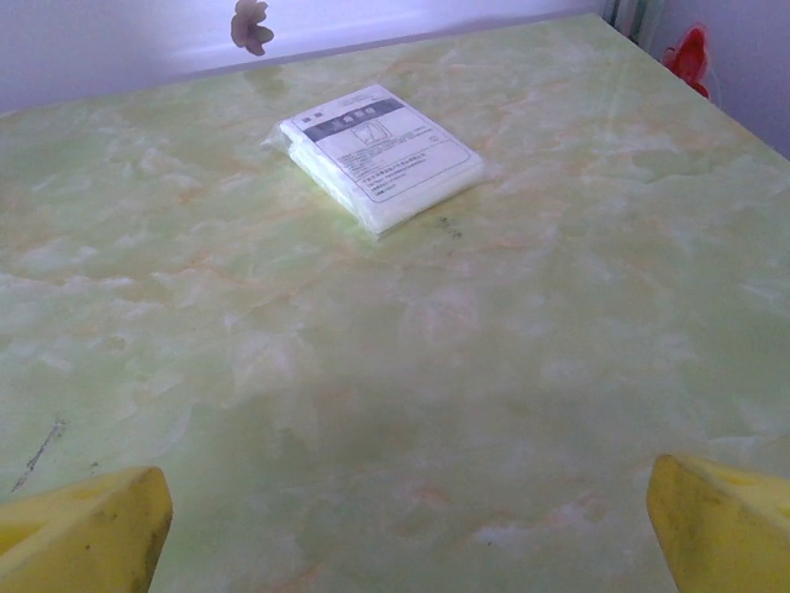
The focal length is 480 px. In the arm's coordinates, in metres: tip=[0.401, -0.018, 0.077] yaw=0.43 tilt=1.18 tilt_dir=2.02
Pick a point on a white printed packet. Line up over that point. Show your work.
White printed packet: pixel (380, 152)
Going straight down, the gripper lands at: (424, 572)
Error right in the image ≈ -0.011 m
Error up in the image ≈ 0.184 m
Image right, in the arm's axes = (cos(yaw), sin(yaw)) = (cos(0.43), sin(0.43)) = (0.909, 0.417)
Image up, in the arm's axes = (-sin(yaw), cos(yaw)) = (-0.417, 0.909)
Move = error right × image right + error up × image up = -0.011 × (0.909, 0.417) + 0.184 × (-0.417, 0.909) = (-0.087, 0.163) m
New position = tip + move = (0.401, -0.018) + (-0.087, 0.163) = (0.314, 0.145) m
Length of the move = √((-0.087)² + 0.163²) = 0.185 m
Already lined up (within 0.02 m)? 0.185 ≥ 0.02, so no
